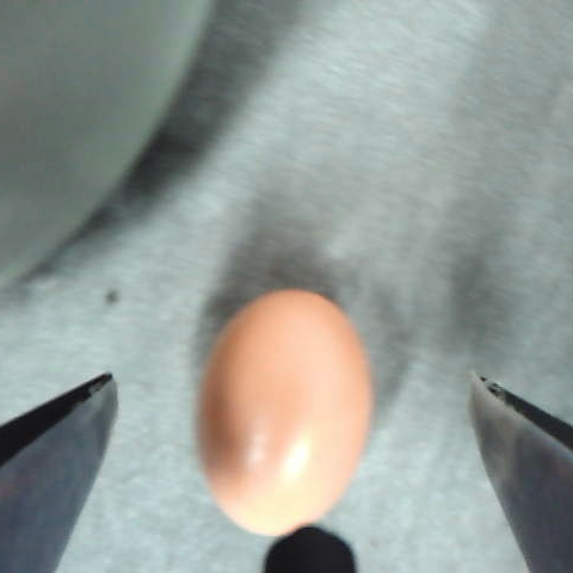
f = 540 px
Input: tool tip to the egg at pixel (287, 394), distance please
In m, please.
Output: 0.008 metres.
